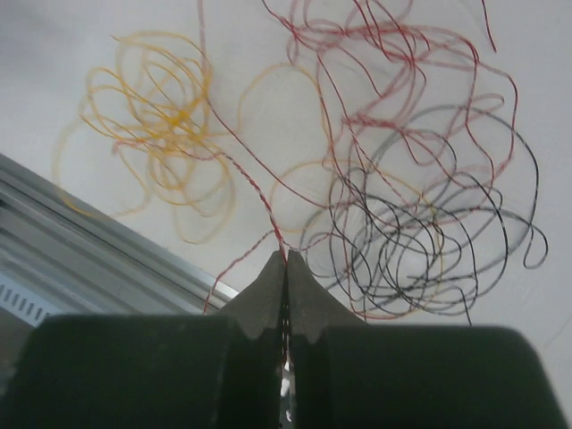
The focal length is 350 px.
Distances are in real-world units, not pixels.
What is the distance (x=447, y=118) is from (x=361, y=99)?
88 millimetres

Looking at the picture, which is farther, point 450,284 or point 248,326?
point 450,284

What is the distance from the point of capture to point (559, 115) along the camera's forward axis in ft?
1.104

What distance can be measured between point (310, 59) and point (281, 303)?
32.8cm

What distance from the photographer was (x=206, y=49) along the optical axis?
371 millimetres

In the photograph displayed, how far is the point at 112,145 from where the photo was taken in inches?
15.38

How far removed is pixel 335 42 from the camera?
14.01 inches

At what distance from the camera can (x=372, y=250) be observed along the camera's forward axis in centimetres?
36.5

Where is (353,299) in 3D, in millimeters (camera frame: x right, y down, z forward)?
(71, 86, 371)

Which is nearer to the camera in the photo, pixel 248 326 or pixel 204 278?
pixel 248 326

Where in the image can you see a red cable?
(261, 193)

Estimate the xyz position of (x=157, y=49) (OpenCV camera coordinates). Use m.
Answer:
(-0.141, -0.185, 0.377)

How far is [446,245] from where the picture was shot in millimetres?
355

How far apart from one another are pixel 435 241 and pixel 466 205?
4.7cm

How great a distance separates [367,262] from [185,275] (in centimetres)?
20.2

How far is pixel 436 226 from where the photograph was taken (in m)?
0.355

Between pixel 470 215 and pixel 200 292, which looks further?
pixel 200 292

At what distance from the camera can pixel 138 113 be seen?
384 mm
